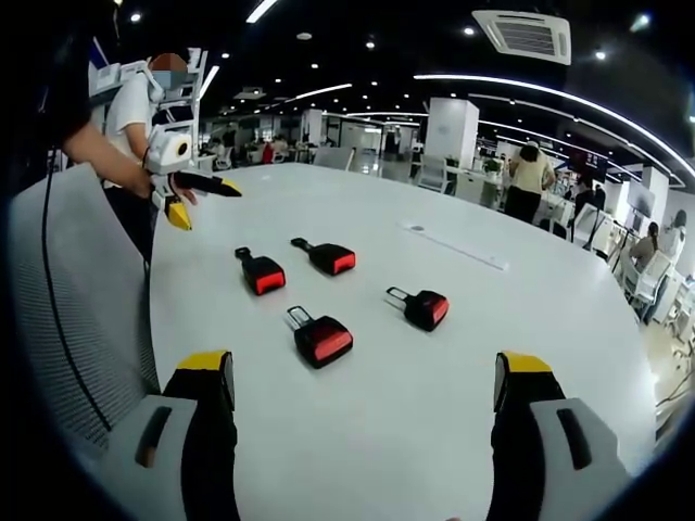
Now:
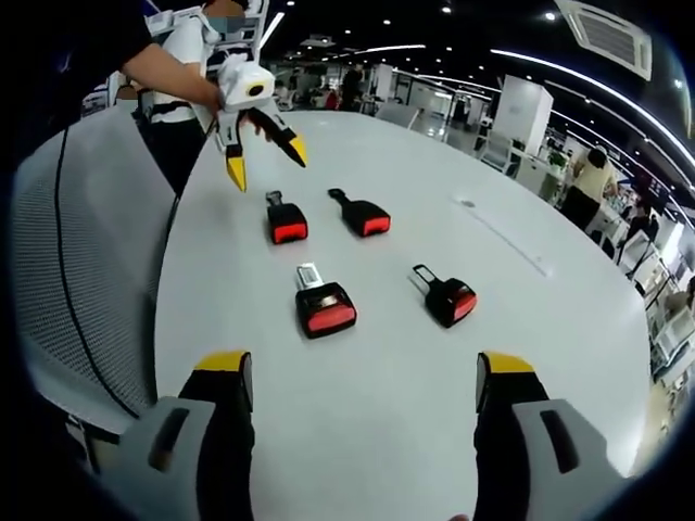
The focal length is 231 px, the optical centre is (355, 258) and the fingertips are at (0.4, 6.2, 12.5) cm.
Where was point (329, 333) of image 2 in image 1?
[333, 359]
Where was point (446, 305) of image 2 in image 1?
[424, 313]
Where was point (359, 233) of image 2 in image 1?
[330, 273]
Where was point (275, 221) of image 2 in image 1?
[254, 274]
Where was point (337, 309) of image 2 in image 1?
[335, 337]
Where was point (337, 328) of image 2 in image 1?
[339, 353]
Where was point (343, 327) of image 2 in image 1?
[344, 351]
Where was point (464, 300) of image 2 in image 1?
[437, 305]
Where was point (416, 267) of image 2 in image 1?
[388, 290]
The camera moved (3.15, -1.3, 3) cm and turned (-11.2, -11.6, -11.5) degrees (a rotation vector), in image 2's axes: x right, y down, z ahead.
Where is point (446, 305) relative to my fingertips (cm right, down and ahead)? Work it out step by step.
In image 1: (424, 313)
Lens distortion: too large to triangulate
Estimated depth ≈ 22.7 cm
Right of the camera ≈ 9.7 cm
Down from the camera ≈ 5.0 cm
Offset = (right, down, depth) − fingertips = (9.7, 5.0, 22.7) − (0.4, 6.2, 12.5) = (9.3, -1.2, 10.2) cm
Is that point where the fingertips would close? no
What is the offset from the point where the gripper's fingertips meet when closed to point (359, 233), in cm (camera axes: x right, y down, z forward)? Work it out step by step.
In image 1: (330, 273)
Lens distortion: small
With the camera's turn undone = (330, 273) rotated by (11.2, 11.6, 11.5) degrees = (379, 227)
Disparity in x = 379 − 359 = 20 px
Pixels from centre = 379 − 355 = 24 px
Depth = (focal length × move right − pixels from centre × move ahead) / disparity = (231 × 3.15 − 24 × 3) / 20 = (727.65 − 72) / 20 = 655.65 / 20 = 32.8 cm
Right of the camera = (x − centre x) × depth / focal length = (359 − 355) × 32.8 / 231 = 0.6 cm
Down from the camera = (y − centre y) × depth / focal length = (233 − 258) × 32.8 / 231 = -3.5 cm
Offset = (right, down, depth) − fingertips = (0.6, -3.5, 32.8) − (0.4, 6.2, 12.5) = (0.2, -9.7, 20.3) cm
Is that point where the fingertips would close? no
